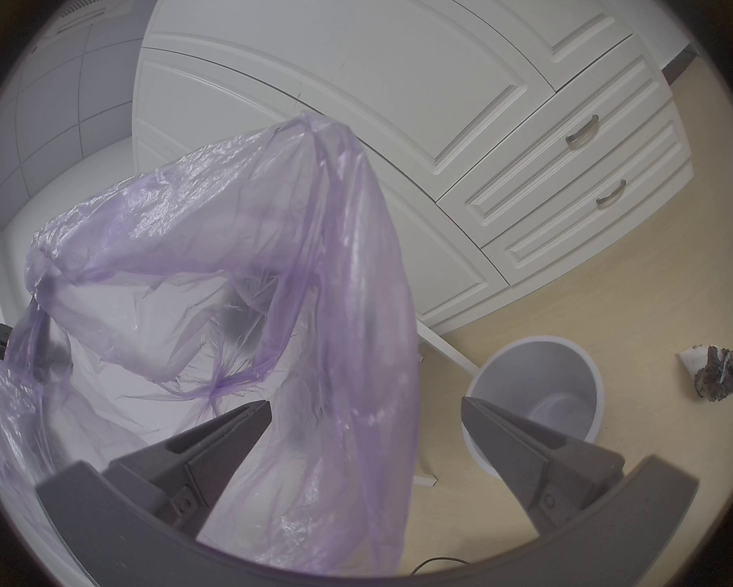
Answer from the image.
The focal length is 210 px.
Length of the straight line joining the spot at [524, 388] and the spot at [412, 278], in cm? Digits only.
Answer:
45.6
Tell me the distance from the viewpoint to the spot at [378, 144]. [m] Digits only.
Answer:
0.434
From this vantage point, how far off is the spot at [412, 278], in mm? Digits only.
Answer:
686
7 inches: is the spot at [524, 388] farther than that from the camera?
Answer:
yes
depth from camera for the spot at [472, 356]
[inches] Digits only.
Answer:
26.0
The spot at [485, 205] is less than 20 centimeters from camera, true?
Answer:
no
